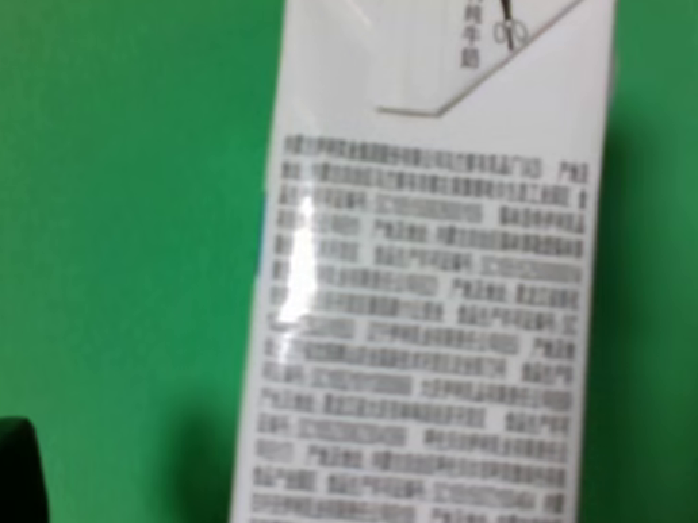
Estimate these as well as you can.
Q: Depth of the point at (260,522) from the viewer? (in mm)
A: 95 mm
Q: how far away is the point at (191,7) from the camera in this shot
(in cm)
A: 17.1 cm
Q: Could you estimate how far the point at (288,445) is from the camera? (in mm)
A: 96 mm
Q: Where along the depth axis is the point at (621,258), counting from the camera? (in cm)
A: 16.7 cm
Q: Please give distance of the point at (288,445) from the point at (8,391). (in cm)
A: 8.8 cm
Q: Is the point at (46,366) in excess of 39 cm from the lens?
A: no
